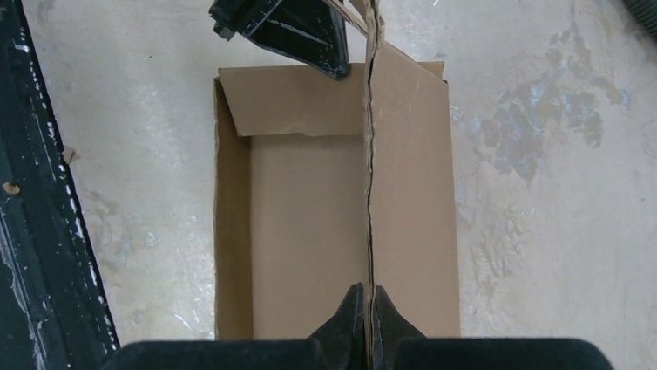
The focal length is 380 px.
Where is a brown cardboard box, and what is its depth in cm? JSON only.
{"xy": [336, 213], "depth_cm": 36.4}
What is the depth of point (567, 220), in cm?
40.3
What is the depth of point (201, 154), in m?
0.360
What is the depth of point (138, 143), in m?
0.353
